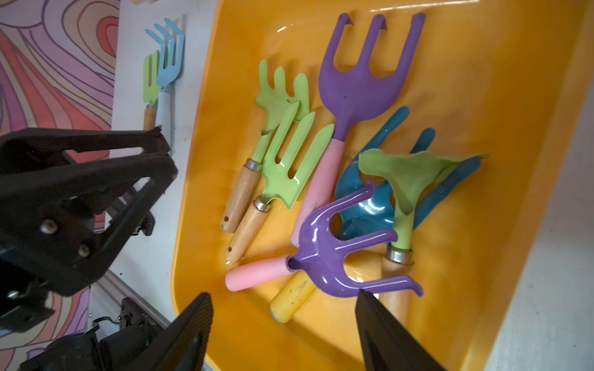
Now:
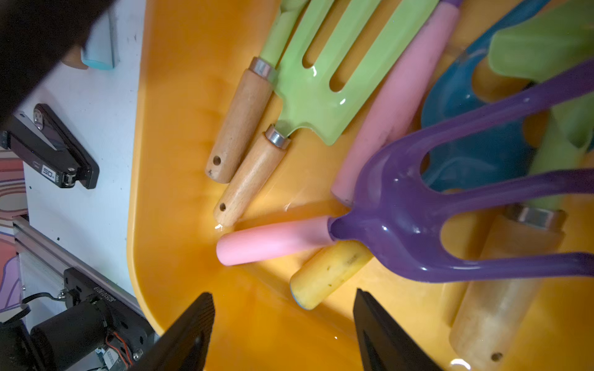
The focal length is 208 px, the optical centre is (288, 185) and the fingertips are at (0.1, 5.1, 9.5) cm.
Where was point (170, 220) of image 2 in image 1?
[197, 258]
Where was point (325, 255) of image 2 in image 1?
[290, 282]
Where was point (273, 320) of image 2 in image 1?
[262, 334]
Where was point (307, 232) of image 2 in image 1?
[276, 266]
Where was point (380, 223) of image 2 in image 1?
[313, 259]
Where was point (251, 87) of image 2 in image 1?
[246, 175]
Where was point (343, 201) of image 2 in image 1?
[294, 245]
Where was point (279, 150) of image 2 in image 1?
[262, 212]
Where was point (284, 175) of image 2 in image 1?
[267, 228]
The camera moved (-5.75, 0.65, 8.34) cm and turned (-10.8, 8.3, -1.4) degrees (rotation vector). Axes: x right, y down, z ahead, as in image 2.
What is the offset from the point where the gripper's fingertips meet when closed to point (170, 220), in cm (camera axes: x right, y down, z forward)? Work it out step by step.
Match in image 1: (197, 258)
Lens distortion: small
Corrected for the turn = (197, 258) rotated by (10.8, -8.3, 1.4) degrees = (162, 217)
Parallax in x = 162 - 170 = -8 px, too small to triangulate
Estimated depth ≈ 16.4 cm
Right of the camera ≈ -9.3 cm
Down from the camera ≈ 2.6 cm
Offset = (right, down, depth) - fingertips = (-9.3, 2.6, 16.4) - (0.1, 5.1, 9.5) = (-9.4, -2.5, 6.9) cm
Is that point where the fingertips would close? no
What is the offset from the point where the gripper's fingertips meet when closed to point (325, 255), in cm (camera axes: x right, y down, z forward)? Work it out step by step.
Match in image 1: (290, 282)
Lens distortion: small
Corrected for the turn = (290, 282) rotated by (10.8, -8.3, 1.4) degrees = (259, 238)
Parallax in x = 259 - 325 = -66 px
Pixels from centre = 259 - 288 = -29 px
Depth = (focal length × move right - pixels from centre × move ahead) / parallax = (208 × (-5.75) - (-29) × 8.34) / (-66) = (-1196 - (-241.86)) / (-66) = -954.14 / (-66) = 14.5 cm
Right of the camera ≈ 2.6 cm
Down from the camera ≈ 4.6 cm
Offset = (right, down, depth) - fingertips = (2.6, 4.6, 14.5) - (0.1, 5.1, 9.5) = (2.5, -0.5, 5.0) cm
Is that point where the fingertips would close? no
